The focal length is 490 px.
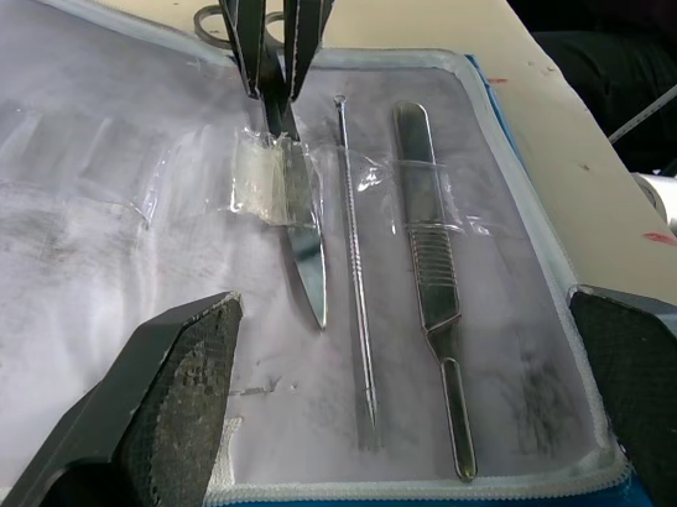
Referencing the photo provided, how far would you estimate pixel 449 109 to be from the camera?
0.166 metres

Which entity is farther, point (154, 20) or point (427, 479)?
point (154, 20)

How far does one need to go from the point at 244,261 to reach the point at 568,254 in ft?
0.278

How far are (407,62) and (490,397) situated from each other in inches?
5.56

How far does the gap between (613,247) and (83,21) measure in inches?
8.18

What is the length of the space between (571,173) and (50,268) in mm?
149

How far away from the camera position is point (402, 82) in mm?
180

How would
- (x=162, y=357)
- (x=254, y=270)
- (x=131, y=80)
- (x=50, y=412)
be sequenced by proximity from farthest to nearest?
(x=131, y=80) > (x=254, y=270) > (x=50, y=412) > (x=162, y=357)

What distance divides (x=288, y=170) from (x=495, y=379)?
0.080 meters

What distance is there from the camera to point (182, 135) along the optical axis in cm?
15.0

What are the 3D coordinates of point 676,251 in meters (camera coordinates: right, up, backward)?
(0.094, 0.001, -0.131)

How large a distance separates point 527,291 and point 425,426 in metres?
0.041

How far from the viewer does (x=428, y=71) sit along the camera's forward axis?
0.188 meters

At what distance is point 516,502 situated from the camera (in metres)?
0.079

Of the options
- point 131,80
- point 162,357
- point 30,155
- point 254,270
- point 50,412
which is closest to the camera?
point 162,357

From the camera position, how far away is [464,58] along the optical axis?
7.69 inches

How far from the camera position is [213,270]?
0.114m

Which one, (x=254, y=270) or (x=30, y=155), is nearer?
(x=254, y=270)

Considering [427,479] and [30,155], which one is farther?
[30,155]

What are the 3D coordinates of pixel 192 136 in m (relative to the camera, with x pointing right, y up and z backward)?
(-0.044, 0.036, -0.150)

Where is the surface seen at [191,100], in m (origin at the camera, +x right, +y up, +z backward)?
(-0.049, 0.051, -0.165)

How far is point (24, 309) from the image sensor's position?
10.4cm

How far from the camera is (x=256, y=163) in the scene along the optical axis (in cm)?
14.2
